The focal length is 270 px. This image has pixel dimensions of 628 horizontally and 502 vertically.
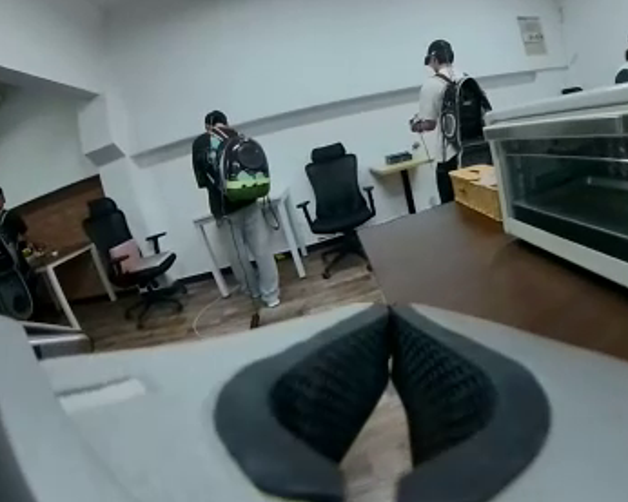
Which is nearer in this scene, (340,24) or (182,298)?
(340,24)

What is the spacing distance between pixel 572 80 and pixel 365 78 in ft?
10.06

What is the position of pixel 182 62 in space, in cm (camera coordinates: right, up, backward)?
(-140.8, 170.8, -227.0)

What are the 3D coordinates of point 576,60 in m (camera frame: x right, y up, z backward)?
(3.386, 2.359, -1.905)

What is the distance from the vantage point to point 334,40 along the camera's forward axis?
2.17 m

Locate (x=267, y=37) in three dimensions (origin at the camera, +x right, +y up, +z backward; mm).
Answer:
(-573, 1989, -2177)

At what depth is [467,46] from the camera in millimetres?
2106

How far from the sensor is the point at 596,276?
0.900ft

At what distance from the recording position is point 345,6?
203.2cm

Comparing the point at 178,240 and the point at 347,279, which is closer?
the point at 347,279

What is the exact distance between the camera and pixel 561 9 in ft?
5.50

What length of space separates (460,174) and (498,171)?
12.97 inches

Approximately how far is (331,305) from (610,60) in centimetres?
415.6

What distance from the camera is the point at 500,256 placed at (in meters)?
0.44

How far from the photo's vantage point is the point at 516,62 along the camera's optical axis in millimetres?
2120

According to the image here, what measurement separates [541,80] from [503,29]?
0.87 m

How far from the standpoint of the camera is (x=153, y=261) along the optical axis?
256.6cm

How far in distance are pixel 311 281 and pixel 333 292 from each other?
12.99 inches

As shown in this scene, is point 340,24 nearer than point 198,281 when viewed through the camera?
Yes

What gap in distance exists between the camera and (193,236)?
289.8 cm

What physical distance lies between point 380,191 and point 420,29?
1.84m
